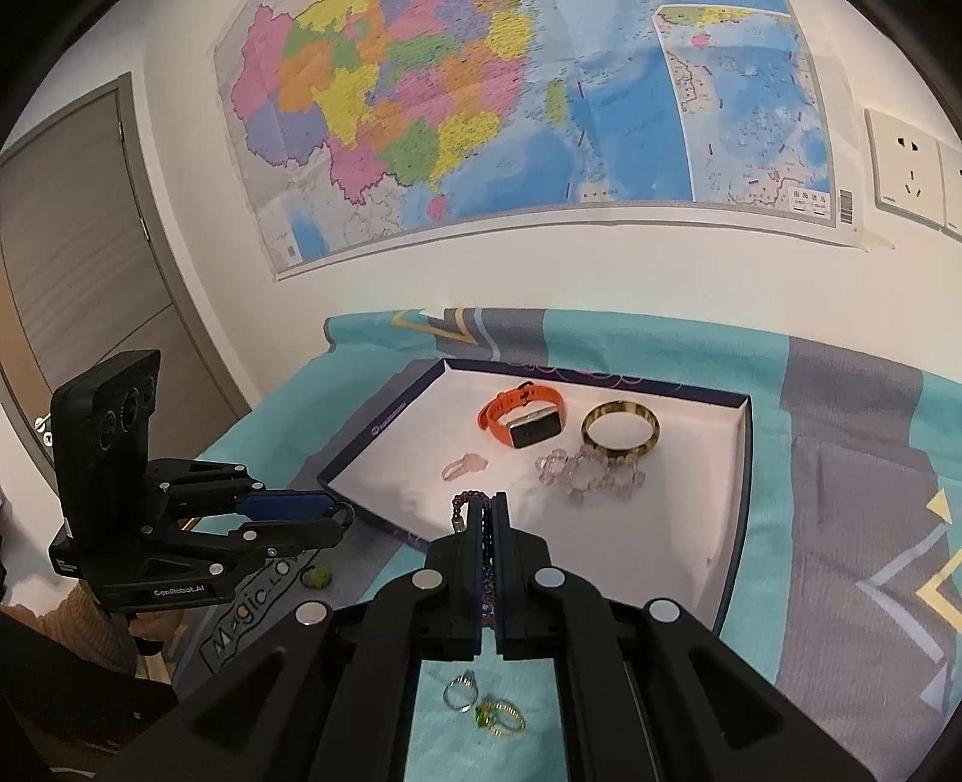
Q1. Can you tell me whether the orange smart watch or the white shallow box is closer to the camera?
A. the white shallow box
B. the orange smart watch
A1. A

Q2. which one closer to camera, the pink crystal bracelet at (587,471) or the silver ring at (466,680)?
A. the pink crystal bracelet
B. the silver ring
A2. B

